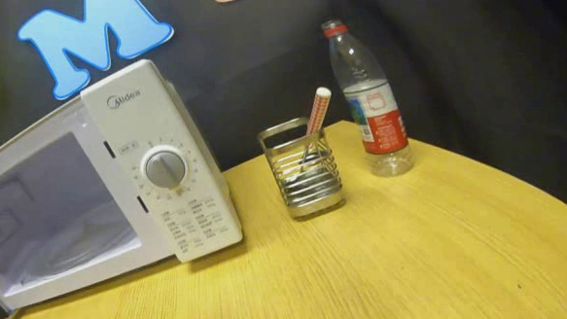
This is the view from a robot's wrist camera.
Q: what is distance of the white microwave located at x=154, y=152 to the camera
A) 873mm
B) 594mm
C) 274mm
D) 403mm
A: C
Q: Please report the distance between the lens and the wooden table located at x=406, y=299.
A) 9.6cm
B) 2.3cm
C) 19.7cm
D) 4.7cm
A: C
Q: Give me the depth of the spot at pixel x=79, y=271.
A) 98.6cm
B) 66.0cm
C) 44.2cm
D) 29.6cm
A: D
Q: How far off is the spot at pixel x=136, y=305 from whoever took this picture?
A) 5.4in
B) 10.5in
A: B
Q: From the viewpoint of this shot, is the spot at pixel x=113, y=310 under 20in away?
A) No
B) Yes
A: B
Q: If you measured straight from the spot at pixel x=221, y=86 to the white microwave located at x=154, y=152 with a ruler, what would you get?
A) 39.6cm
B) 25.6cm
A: A
